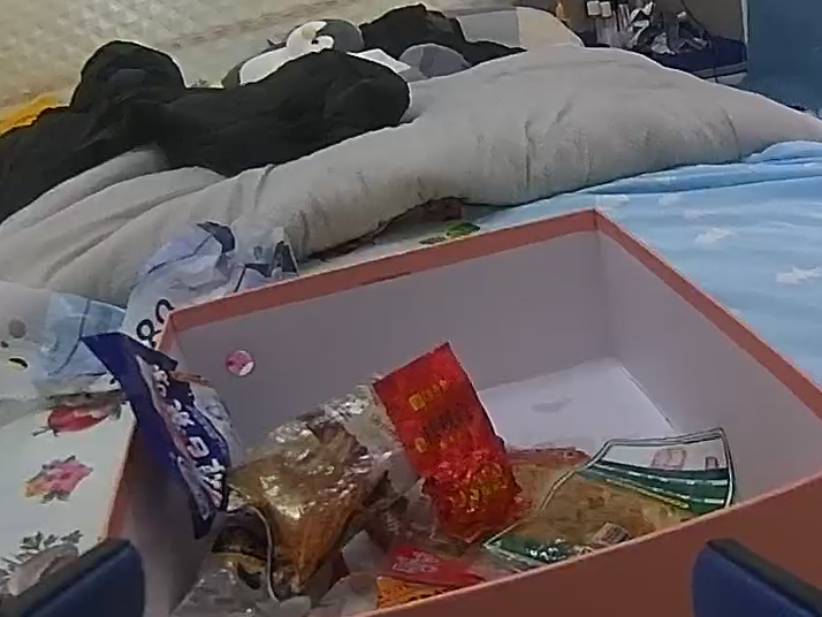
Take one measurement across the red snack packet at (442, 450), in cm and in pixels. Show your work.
True size ~ 4.9 cm
Edge pixels: (412, 466), (492, 426)
Size in the image = sqrt((492 - 412)**2 + (466 - 426)**2) = 89 px
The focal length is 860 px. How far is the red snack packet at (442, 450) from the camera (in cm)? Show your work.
Depth = focal length * true size / size in the image = 860 * 4.9 / 89 = 47.3 cm
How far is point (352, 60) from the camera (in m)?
1.152
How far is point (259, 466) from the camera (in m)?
0.445
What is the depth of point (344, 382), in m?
0.594
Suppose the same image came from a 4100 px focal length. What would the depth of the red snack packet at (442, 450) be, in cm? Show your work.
Depth = focal length * true size / size in the image = 4100 * 4.9 / 89 = 225.7 cm
